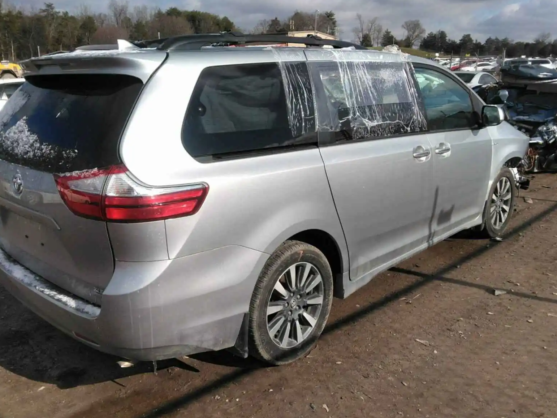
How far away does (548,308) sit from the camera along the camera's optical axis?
13.4ft

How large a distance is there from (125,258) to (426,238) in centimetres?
275

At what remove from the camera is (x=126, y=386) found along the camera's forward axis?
3.05 metres

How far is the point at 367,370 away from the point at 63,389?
1899 mm

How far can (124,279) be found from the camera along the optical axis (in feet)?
7.86

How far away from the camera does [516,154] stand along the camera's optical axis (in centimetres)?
550

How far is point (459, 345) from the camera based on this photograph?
139 inches

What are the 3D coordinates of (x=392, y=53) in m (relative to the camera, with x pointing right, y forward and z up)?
(0.89, 4.04, 1.22)

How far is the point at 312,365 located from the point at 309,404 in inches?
15.8

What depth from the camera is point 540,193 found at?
7.88 m

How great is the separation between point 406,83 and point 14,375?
3.53 meters

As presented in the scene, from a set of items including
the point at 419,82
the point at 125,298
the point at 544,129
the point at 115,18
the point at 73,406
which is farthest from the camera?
the point at 115,18

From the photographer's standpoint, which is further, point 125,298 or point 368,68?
point 368,68

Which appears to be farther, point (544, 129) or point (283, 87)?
point (544, 129)

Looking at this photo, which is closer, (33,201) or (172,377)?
(33,201)

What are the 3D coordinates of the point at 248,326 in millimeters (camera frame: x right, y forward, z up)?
(-173, 2882, -675)

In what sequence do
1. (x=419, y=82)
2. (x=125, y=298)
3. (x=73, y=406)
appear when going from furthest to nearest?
(x=419, y=82)
(x=73, y=406)
(x=125, y=298)

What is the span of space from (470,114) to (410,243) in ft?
5.01

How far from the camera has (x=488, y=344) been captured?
3.55 meters

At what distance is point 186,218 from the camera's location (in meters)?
2.44

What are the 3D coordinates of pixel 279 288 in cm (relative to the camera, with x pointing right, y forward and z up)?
(0, 304, -48)

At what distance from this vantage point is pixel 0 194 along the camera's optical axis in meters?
3.00

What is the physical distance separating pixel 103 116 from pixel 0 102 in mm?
7192
